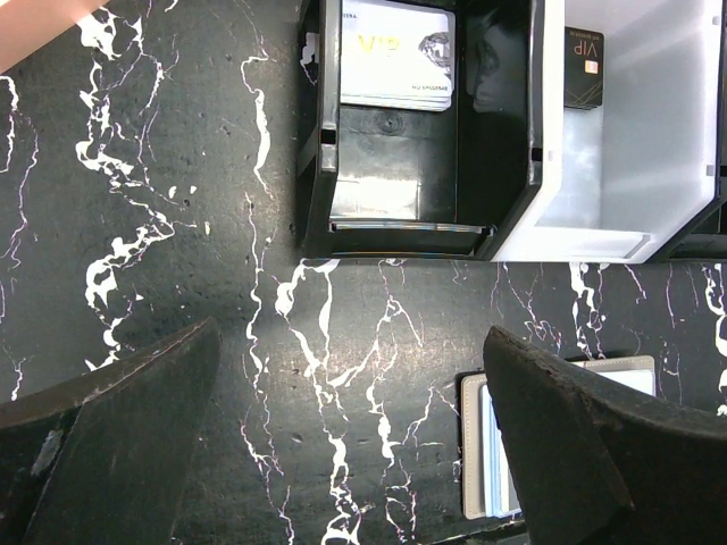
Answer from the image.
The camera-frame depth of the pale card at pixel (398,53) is 11.1 inches.
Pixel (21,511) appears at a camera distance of 2.5 inches.
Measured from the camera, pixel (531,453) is 4.3 inches away.
